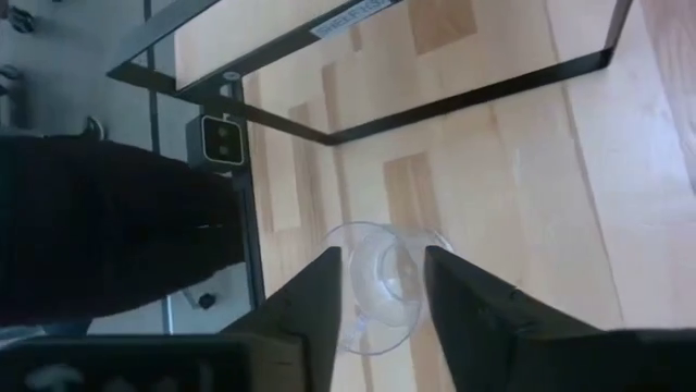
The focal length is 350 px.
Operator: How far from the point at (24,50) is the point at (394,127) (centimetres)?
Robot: The distance is about 374.4 centimetres.
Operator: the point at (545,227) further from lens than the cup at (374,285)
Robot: Nope
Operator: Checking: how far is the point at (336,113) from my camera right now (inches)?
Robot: That's 12.0 inches.
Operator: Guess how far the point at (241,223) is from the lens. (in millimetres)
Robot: Roughly 354 millimetres.
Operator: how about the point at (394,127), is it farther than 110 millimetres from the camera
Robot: Yep
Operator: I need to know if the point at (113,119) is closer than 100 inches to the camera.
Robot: Yep
